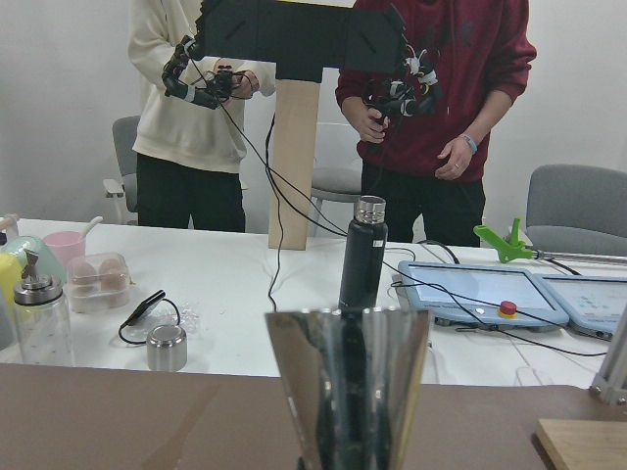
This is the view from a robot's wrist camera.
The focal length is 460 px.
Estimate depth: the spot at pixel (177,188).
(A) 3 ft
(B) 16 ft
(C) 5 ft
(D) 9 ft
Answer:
C
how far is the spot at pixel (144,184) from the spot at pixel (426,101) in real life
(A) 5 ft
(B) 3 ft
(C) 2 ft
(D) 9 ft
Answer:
B
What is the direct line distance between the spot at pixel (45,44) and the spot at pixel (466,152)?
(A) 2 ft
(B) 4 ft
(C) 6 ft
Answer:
C
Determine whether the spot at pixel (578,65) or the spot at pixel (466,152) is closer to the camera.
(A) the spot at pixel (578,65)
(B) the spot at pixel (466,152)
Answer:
B
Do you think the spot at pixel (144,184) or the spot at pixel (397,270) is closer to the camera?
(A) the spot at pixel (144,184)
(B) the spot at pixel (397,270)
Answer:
B
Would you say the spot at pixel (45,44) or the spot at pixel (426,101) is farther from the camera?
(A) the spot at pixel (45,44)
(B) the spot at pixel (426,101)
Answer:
A
